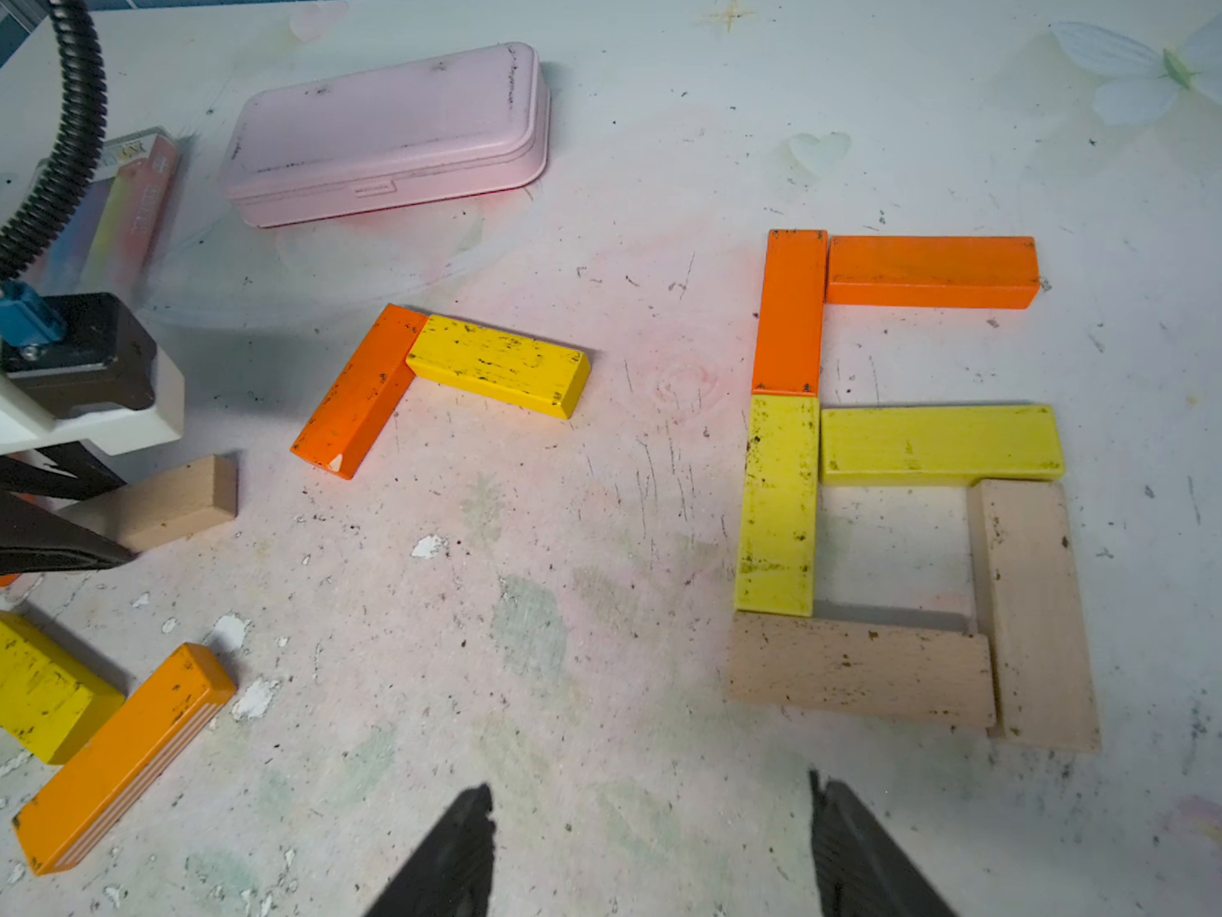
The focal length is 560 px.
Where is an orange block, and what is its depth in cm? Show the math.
Pixel: (87, 796)
Endpoints: (94, 735), (147, 786)
Size in pixels = sqrt((147 - 94)^2 + (786 - 735)^2) = 74 px
True size ≈ 3.1 cm
Depth = focal length * true size / size in pixels = 560 * 3.1 / 74 = 23.5 cm
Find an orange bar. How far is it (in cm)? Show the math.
Pixel: (979, 273)
Endpoints: (933, 306), (934, 237)
Size in pixels = sqrt((934 - 933)^2 + (306 - 237)^2) = 69 px
True size ≈ 3.2 cm
Depth = focal length * true size / size in pixels = 560 * 3.2 / 69 = 26.0 cm
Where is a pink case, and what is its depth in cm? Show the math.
Pixel: (434, 129)
Endpoints: (223, 164), (548, 109)
Size in pixels = sqrt((548 - 223)^2 + (164 - 109)^2) = 330 px
True size ≈ 20.3 cm
Depth = focal length * true size / size in pixels = 560 * 20.3 / 330 = 34.4 cm
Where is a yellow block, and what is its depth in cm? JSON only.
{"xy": [44, 696], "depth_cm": 24.4}
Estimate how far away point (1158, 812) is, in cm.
18.3
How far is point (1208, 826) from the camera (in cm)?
18.0
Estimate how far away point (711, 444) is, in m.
0.257
